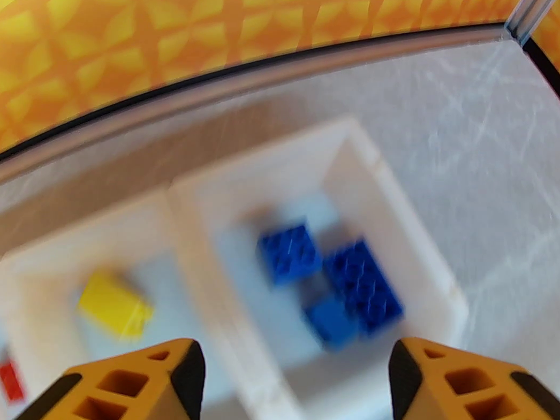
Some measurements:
How wide is the dark blue square lego at pixel column 290, row 255 where the fingers would close on it, in cm? 3
Measure the straight-line distance from the yellow lego at pixel column 110, row 305 to the dark blue square lego at pixel column 290, row 255. Report lengths in cm. 12
The dark blue square lego at pixel column 290, row 255 is how far from the camera, in cm? 22
